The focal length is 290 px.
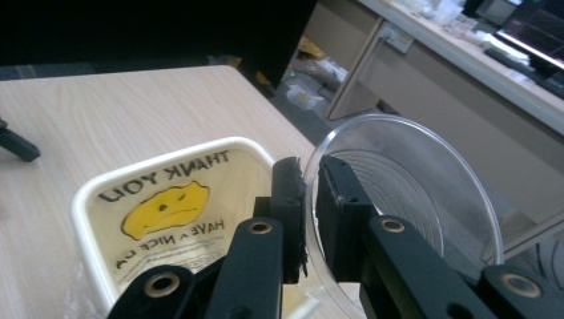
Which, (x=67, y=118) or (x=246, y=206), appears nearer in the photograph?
(x=246, y=206)

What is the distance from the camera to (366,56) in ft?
5.18

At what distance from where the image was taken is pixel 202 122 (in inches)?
19.40

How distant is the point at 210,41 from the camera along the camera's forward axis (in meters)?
1.37

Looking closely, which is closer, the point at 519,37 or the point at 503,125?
the point at 503,125

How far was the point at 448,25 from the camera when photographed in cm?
145.9

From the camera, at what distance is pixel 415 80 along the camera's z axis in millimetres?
1460

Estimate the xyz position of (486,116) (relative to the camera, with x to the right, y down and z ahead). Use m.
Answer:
(0.918, -0.194, 1.288)

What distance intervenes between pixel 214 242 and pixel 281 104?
149.8cm

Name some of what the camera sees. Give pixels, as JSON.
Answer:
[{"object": "lid", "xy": [406, 200]}]

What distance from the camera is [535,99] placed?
112.1 centimetres

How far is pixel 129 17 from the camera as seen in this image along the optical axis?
38.89 inches

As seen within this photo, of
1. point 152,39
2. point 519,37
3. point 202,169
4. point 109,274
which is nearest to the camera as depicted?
point 109,274

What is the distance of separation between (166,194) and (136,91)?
306 mm

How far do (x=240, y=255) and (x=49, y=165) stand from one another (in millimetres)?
394

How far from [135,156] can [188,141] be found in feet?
0.27

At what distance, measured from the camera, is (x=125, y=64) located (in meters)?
1.17

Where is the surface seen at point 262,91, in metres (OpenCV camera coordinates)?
(-0.113, -0.409, 1.731)
